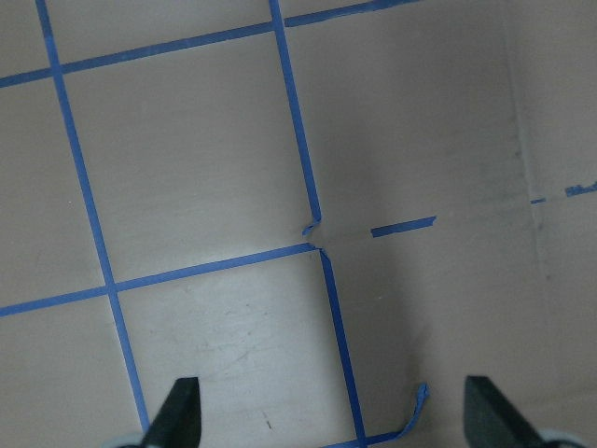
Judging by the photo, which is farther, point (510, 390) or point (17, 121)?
point (510, 390)

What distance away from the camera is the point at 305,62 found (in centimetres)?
46.8

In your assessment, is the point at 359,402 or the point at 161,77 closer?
the point at 161,77

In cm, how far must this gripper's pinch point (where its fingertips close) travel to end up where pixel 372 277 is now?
33.8

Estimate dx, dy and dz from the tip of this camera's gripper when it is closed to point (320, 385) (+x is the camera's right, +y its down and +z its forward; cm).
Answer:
(0.9, 13.0, 34.1)

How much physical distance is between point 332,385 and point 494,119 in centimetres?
35.2

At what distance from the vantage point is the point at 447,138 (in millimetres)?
479

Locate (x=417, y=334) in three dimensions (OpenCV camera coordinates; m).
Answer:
(0.133, 0.128, 0.498)

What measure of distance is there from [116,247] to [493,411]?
446 millimetres

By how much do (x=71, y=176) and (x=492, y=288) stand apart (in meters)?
0.489

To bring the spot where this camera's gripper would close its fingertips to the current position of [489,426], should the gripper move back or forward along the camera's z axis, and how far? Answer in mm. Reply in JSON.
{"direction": "back", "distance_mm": 34}

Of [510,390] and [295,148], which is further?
[510,390]

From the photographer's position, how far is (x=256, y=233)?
48.4cm

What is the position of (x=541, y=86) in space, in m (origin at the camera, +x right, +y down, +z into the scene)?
(0.264, -0.152, 0.476)

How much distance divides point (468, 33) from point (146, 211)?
0.404 m

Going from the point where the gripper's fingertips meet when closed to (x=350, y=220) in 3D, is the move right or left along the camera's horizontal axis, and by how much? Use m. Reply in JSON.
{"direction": "right", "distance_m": 0.042}

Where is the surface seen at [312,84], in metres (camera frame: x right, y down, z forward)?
(0.011, -0.152, 0.471)

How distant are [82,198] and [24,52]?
0.166 m

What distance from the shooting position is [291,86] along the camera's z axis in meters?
0.470

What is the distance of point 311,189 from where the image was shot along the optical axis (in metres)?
0.481

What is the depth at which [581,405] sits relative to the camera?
51.1 cm

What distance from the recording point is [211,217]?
1.578 ft

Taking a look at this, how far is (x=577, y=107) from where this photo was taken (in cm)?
47.9

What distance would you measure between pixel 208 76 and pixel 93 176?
0.168m

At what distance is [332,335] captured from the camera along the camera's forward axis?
49.7 centimetres
